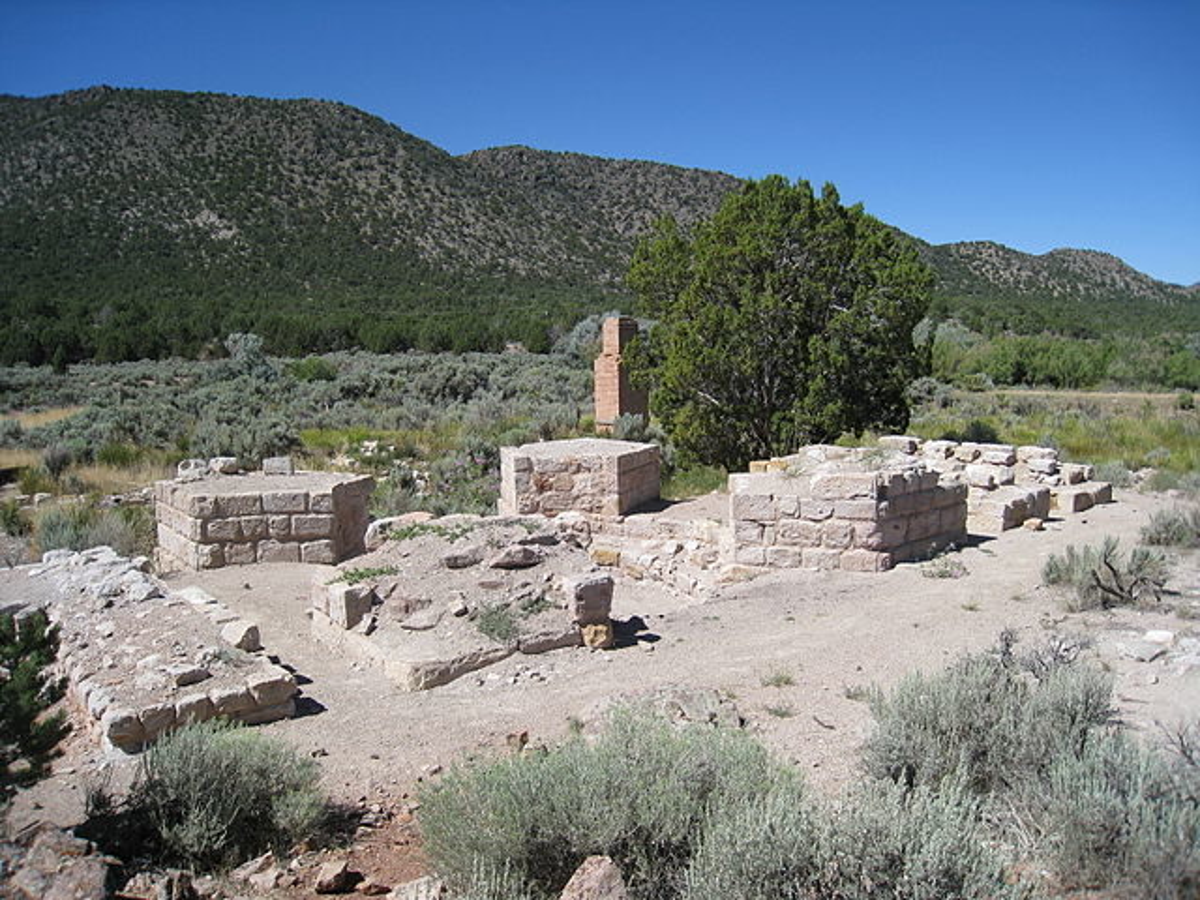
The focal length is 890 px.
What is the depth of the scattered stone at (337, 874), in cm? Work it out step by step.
Edge pixels: (314, 880), (361, 880)
Physical span: about 19.9 cm
Span in pixels = 361 - 314 = 47 px
Distance = focal length * physical span / span in pixels = 890 * 19.9 / 47 = 376.8 cm
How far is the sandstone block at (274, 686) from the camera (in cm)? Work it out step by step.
Edge pixels: (252, 697), (293, 677)
Physical span: about 30.4 cm
Span in pixels = sqrt((293 - 252)^2 + (697 - 677)^2) = 46 px
Distance = focal length * physical span / span in pixels = 890 * 30.4 / 46 = 588.2 cm
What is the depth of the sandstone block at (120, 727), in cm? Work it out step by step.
Edge pixels: (101, 730), (144, 730)
Physical span: about 25.2 cm
Span in pixels = 144 - 101 = 43 px
Distance = focal length * physical span / span in pixels = 890 * 25.2 / 43 = 521.6 cm
